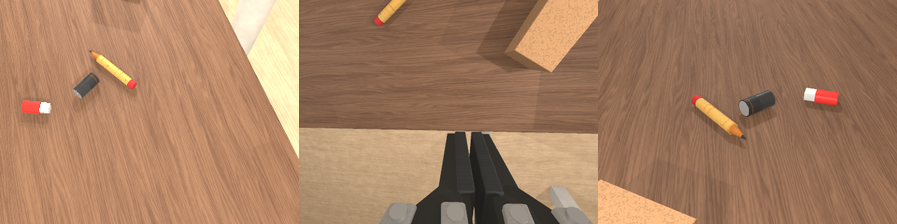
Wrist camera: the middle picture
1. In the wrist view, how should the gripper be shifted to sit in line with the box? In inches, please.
Right 5.1 inches, up 3.0 inches.
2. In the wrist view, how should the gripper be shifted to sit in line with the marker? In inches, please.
Left 5.4 inches, up 5.0 inches.
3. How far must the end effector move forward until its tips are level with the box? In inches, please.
6.4 inches.
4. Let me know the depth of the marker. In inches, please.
11.7 inches.
